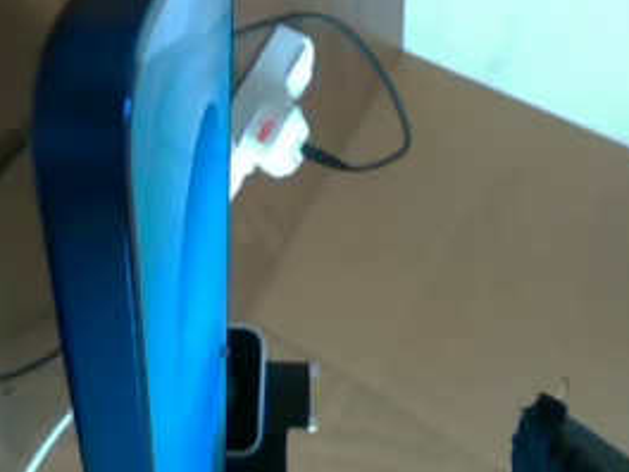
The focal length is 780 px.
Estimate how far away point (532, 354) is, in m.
0.89
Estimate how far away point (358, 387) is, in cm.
92.1
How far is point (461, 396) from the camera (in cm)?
89.2
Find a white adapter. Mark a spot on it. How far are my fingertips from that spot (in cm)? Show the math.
Where the fingertips would meet: pixel (242, 450), depth ~ 9.5 cm
White adapter: pixel (270, 127), depth ~ 55.3 cm
Ahead = object depth - fingertip depth = 55.3 - 9.5 = 45.8 cm
Right of the fingertips ~ 1.5 cm
Down from the fingertips ~ -6.9 cm
Total distance = sqrt(ahead**2 + right**2 + down**2) = sqrt(45.8**2 + 1.5**2 + (-6.9)**2) = 46.3 cm
